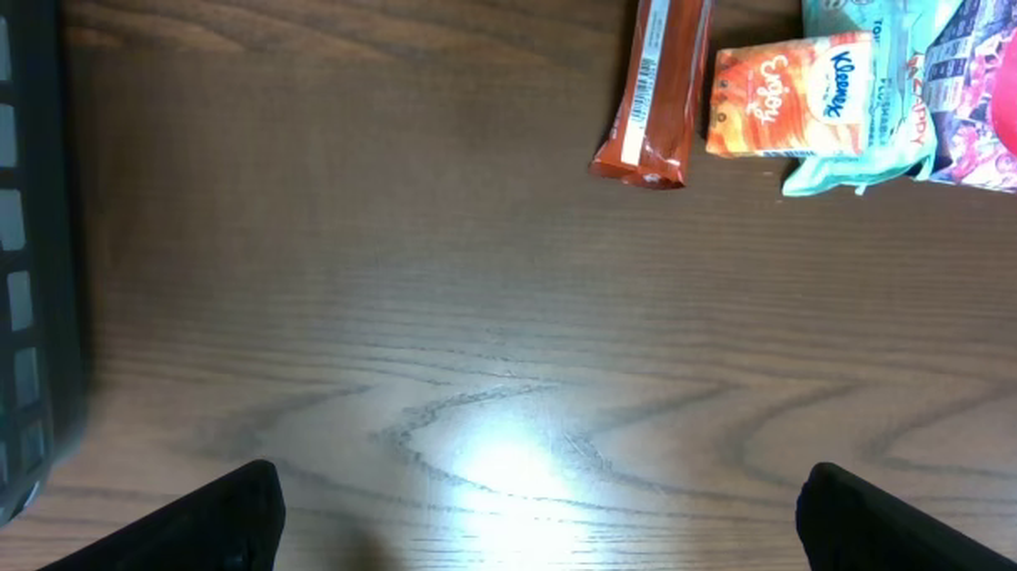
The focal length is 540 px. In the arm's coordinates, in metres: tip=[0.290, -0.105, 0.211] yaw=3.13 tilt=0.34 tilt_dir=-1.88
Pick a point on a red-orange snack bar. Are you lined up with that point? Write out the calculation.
Red-orange snack bar: pixel (643, 156)
Spot straight below the gripper: (497, 308)
Offset right in the image ~ 0.075 m
Offset up in the image ~ 0.084 m
Image right, in the arm's axes = (cos(yaw), sin(yaw)) = (cos(3.13), sin(3.13)) = (-1.000, 0.012)
Image up, in the arm's axes = (-sin(yaw), cos(yaw)) = (-0.012, -1.000)
Move = offset right * image right + offset up * image up = 0.075 * (-1.000, 0.012) + 0.084 * (-0.012, -1.000) = (-0.076, -0.083) m
Goal = tip + move = (0.290, -0.105) + (-0.076, -0.083) = (0.214, -0.188) m
Length of the move = sqrt((-0.076)**2 + (-0.083)**2) = 0.113 m
Lined up (within 0.02 m)? 0.113 >= 0.02, so no
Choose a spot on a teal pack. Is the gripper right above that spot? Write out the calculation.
Teal pack: pixel (899, 136)
Spot straight below the gripper: (497, 308)
Offset right in the image ~ 0.196 m
Offset up in the image ~ 0.094 m
Image right, in the arm's axes = (cos(yaw), sin(yaw)) = (cos(3.13), sin(3.13)) = (-1.000, 0.012)
Image up, in the arm's axes = (-sin(yaw), cos(yaw)) = (-0.012, -1.000)
Move = offset right * image right + offset up * image up = 0.196 * (-1.000, 0.012) + 0.094 * (-0.012, -1.000) = (-0.197, -0.092) m
Goal = tip + move = (0.290, -0.105) + (-0.197, -0.092) = (0.093, -0.197) m
Length of the move = sqrt((-0.197)**2 + (-0.092)**2) = 0.217 m
Lined up (within 0.02 m)? 0.217 >= 0.02, so no
